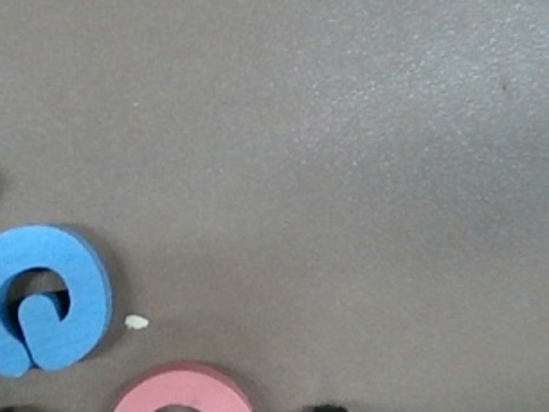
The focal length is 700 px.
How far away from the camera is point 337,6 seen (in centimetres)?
15.4

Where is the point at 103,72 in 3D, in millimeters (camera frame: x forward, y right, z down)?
(150, -38, -29)

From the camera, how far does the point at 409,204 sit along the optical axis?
156 millimetres

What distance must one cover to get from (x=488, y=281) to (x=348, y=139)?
0.044 meters

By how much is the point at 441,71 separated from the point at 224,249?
0.062 meters

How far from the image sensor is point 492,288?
158 mm

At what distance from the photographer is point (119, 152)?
0.493ft

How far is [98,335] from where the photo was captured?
0.143 meters

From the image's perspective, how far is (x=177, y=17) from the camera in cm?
15.1

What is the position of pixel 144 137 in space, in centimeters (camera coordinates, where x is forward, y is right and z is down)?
(15.1, -2.9, -1.5)

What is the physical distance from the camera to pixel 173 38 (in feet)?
0.495

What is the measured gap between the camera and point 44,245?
0.142 meters

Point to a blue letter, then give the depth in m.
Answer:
(33, 297), 0.142 m

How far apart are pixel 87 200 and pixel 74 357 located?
1.32 inches

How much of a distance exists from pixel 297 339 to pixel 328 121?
0.158ft
